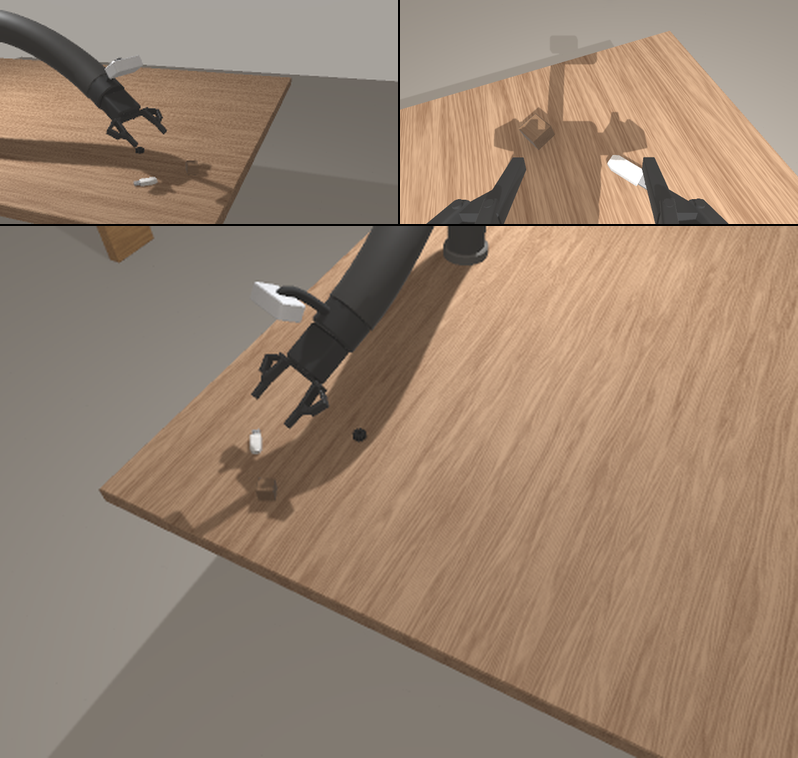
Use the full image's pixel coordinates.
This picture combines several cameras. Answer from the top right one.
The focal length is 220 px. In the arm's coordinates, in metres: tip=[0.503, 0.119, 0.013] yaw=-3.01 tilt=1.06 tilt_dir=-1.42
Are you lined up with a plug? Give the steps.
Plug: at (627, 170)
Spot straight below the gripper: (591, 191)
Error right in the picture ≈ 0.034 m
Error up in the picture ≈ 0.017 m
Picture right, in the arm's axes = (cos(yaw), sin(yaw)) = (cos(-3.01), sin(-3.01)) = (-0.991, -0.131)
Picture up, in the arm's axes = (-sin(yaw), cos(yaw)) = (0.131, -0.991)
Move = error right * picture right + error up * picture up = 0.034 * (-0.991, -0.131) + 0.017 * (0.131, -0.991) = (-0.031, -0.021) m
New position = tip + move = (0.503, 0.119) + (-0.031, -0.021) = (0.472, 0.098) m
Distance to move = sqrt((-0.031)^2 + (-0.021)^2) = 0.037 m
Lined up (within 0.02 m)? 0.037 >= 0.02, so no
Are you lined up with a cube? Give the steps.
Cube: at (537, 131)
Spot straight below the gripper: (591, 191)
Error right in the picture ≈ -0.056 m
Error up in the picture ≈ 0.053 m
Picture right, in the arm's axes = (cos(yaw), sin(yaw)) = (cos(-3.01), sin(-3.01)) = (-0.991, -0.131)
Picture up, in the arm's axes = (-sin(yaw), cos(yaw)) = (0.131, -0.991)
Move = error right * picture right + error up * picture up = -0.056 * (-0.991, -0.131) + 0.053 * (0.131, -0.991) = (0.062, -0.045) m
New position = tip + move = (0.503, 0.119) + (0.062, -0.045) = (0.565, 0.074) m
Distance to move = sqrt(0.062^2 + (-0.045)^2) = 0.077 m
Lined up (within 0.02 m)? 0.077 >= 0.02, so no
